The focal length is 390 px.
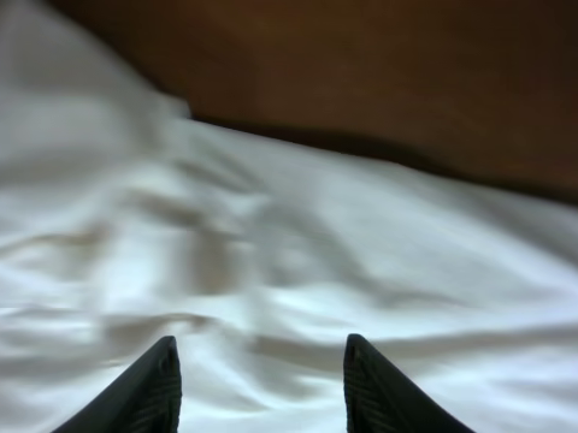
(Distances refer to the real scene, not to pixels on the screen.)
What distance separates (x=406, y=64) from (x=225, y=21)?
87 millimetres

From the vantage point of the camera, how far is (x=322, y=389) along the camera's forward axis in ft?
0.727

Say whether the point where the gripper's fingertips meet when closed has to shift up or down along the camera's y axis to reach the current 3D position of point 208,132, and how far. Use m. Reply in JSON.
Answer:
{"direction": "up", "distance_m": 0.073}

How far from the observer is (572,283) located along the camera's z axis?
0.748ft

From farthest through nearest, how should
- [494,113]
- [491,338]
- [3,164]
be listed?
[491,338]
[494,113]
[3,164]

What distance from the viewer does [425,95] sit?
7.59 inches

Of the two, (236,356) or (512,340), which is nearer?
(236,356)

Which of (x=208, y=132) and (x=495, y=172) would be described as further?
(x=495, y=172)

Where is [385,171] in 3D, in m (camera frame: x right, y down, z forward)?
(0.048, -0.022, 0.198)

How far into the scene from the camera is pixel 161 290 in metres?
0.196

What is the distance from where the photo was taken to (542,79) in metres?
0.199

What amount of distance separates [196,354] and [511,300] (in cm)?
17.6

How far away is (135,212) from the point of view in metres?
0.185

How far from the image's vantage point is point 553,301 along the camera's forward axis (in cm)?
22.9

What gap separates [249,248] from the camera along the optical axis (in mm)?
197

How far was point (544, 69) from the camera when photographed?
198mm

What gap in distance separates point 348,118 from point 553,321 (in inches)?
6.66

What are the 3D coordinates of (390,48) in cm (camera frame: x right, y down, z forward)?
(4.7, -7.9, 18.6)

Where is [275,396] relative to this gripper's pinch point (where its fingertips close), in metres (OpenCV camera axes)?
(-0.001, 0.067, 0.124)

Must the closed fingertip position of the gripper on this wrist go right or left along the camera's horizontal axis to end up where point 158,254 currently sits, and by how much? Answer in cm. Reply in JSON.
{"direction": "left", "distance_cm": 5.8}

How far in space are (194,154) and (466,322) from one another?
0.174 m

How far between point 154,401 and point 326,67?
6.25 inches

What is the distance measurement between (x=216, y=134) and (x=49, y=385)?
0.160 meters

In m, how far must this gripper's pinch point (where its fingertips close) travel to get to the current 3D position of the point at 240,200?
0.107

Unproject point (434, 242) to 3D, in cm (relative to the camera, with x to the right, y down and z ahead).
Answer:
(7.5, 1.4, 20.9)

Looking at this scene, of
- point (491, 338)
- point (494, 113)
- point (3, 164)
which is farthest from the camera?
point (491, 338)

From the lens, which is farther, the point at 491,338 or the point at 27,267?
the point at 491,338
